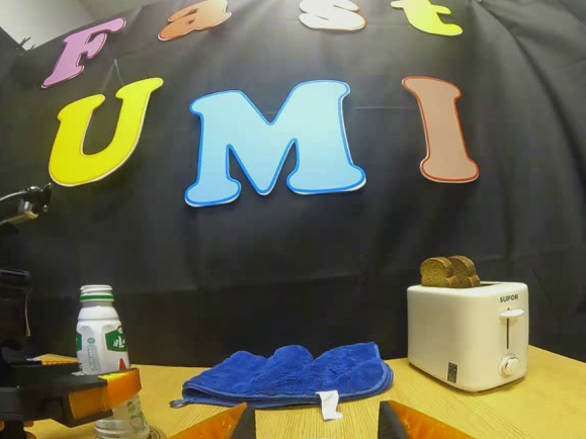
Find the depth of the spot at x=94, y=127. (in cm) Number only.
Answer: 71.8
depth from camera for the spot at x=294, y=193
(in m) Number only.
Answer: 0.674
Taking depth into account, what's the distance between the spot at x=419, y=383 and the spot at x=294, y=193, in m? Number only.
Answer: 0.475
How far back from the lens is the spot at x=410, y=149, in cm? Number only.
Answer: 70.8
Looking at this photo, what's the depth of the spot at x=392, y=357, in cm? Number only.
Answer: 59.0
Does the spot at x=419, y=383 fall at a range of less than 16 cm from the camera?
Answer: no
